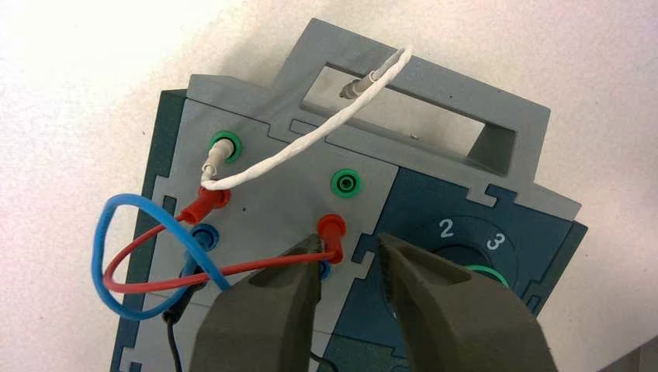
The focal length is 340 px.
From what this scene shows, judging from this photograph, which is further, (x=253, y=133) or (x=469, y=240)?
(x=469, y=240)

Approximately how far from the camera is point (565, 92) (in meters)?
0.242

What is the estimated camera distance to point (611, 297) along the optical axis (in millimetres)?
302

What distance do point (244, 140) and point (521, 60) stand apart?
0.203 m

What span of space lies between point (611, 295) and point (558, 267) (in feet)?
0.611

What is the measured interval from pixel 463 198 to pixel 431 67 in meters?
0.065

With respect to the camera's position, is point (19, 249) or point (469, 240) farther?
point (19, 249)

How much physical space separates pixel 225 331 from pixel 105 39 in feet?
0.729

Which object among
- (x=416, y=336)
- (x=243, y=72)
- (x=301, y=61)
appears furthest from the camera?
(x=243, y=72)

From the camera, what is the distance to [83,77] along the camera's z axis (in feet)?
0.709

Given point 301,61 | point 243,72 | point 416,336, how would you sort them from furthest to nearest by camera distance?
point 243,72, point 301,61, point 416,336

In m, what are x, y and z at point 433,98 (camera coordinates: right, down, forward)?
(0.047, -0.040, 0.149)

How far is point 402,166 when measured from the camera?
6.22 inches

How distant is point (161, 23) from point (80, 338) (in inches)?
10.11

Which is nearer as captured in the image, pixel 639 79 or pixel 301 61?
pixel 301 61

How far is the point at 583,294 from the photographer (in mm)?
299

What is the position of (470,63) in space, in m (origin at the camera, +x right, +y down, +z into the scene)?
(0.098, -0.086, 0.231)

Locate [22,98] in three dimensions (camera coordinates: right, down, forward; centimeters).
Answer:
(-19.9, -5.9, 21.7)

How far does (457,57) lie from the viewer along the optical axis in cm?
22.9

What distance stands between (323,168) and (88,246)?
0.209 metres

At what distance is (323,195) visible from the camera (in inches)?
6.27

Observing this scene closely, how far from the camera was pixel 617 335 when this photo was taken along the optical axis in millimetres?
316

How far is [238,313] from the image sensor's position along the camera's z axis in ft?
0.247
